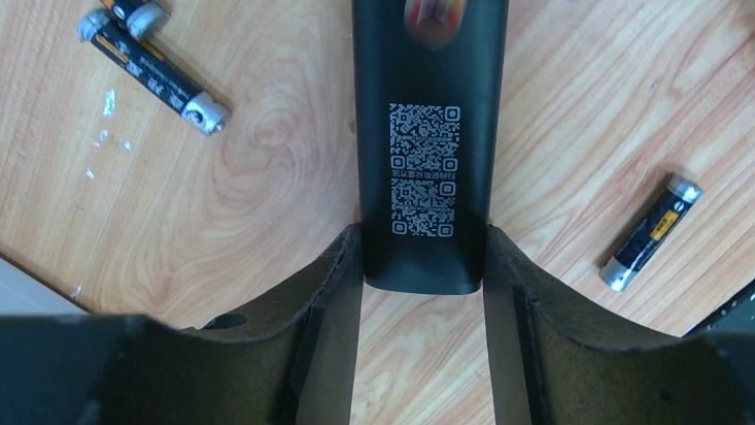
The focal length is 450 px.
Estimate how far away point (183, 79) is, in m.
0.125
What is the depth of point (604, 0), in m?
0.120
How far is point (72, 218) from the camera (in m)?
0.151
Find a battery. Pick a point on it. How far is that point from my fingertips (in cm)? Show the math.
Where the fingertips would meet: at (424, 234), depth: about 14.9 cm
Battery: at (667, 210), depth: about 13.8 cm
Forward = object depth - fingertip depth = 13.8 - 14.9 = -1.1 cm
Right of the fingertips: about 7.6 cm
Down from the fingertips: about -0.8 cm
Total distance = sqrt(forward^2 + right^2 + down^2) = sqrt((-1.1)^2 + 7.6^2 + (-0.8)^2) = 7.7 cm
